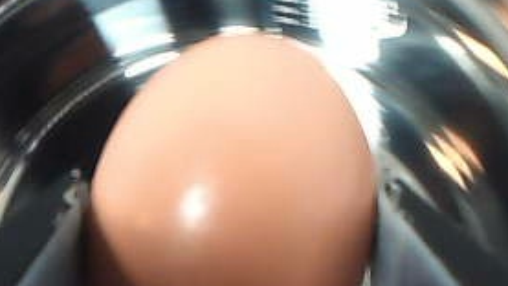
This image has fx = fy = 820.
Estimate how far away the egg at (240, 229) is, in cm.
11.5
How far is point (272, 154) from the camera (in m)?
0.111
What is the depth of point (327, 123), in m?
0.118
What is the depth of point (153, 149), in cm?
11.3
